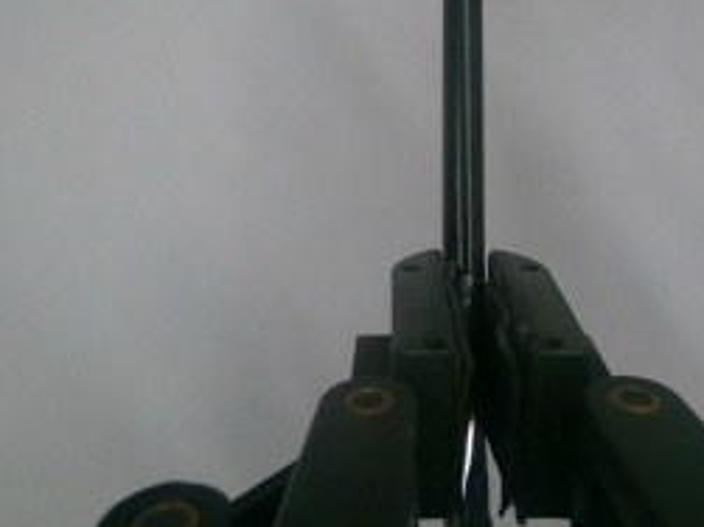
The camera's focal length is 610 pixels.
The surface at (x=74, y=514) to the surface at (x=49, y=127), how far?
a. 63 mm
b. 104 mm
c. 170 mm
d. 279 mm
b.

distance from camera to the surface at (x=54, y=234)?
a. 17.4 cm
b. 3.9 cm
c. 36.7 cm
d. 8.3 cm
a.

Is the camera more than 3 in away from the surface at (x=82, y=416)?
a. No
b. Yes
b.

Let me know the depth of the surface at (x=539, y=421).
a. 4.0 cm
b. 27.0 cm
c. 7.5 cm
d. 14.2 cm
c.

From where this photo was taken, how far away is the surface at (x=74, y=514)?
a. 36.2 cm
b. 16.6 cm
b.

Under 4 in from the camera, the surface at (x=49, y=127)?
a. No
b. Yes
a.

